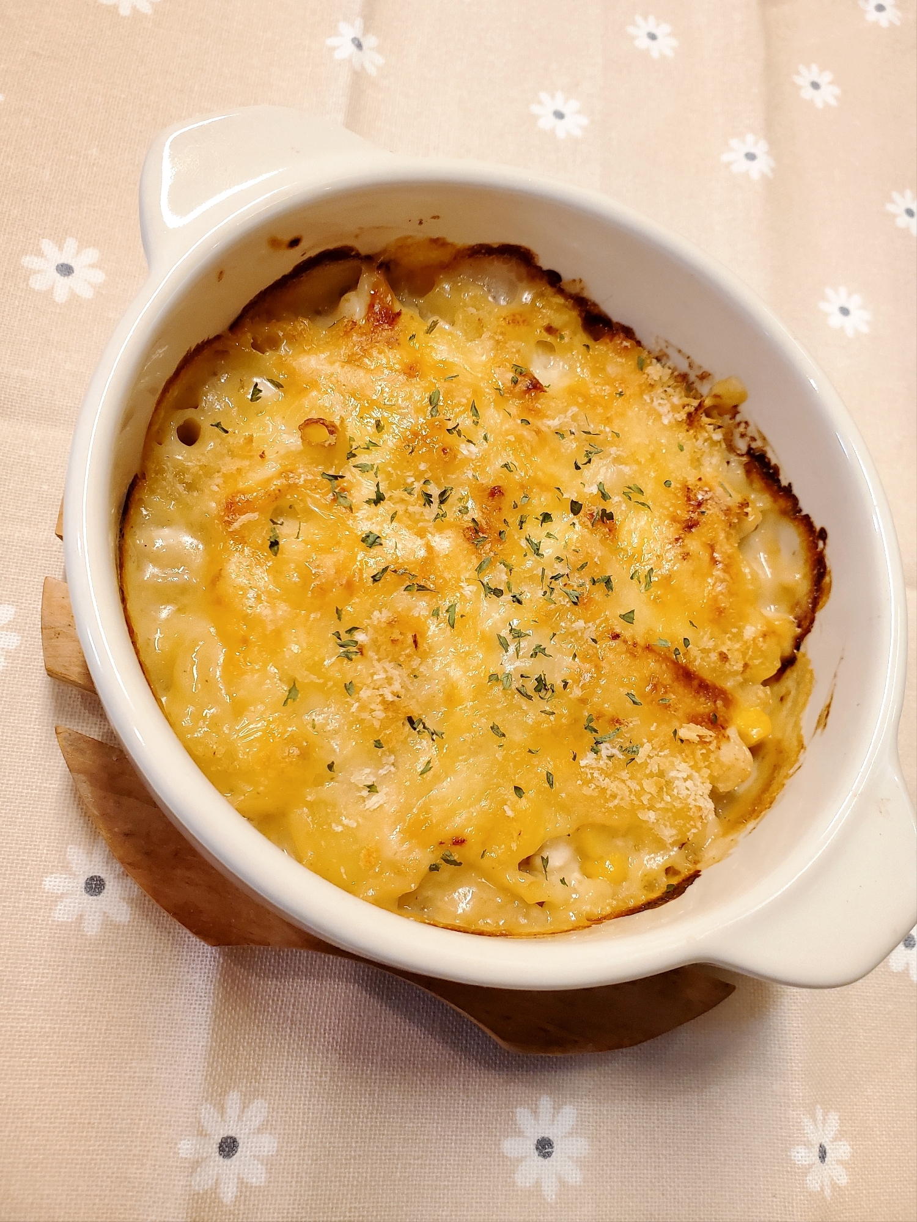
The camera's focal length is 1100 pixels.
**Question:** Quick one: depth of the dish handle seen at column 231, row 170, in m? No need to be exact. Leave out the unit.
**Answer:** 0.21

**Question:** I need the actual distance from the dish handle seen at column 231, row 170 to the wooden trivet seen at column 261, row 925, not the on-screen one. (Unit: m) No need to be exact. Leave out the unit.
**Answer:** 0.15

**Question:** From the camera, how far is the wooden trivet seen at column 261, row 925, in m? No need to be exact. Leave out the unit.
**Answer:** 0.23

